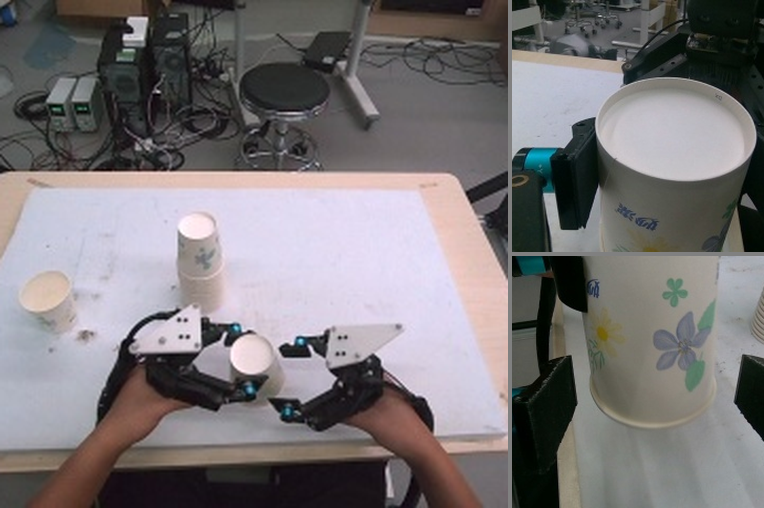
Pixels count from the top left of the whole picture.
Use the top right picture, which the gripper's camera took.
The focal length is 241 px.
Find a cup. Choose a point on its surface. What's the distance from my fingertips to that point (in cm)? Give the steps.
Where the fingertips would meet: at (667, 148), depth ≈ 11.4 cm
Cup: at (672, 166), depth ≈ 7.9 cm
Ahead = object depth - fingertip depth = 7.9 - 11.4 = -3.5 cm
Right of the fingertips ≈ -0.1 cm
Down from the fingertips ≈ 0.4 cm
Total distance = √(ahead² + right² + down²) = √((-3.5)² + (-0.1)² + 0.4²) = 3.5 cm
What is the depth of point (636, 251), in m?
0.09
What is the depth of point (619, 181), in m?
0.08
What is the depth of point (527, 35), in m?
2.58
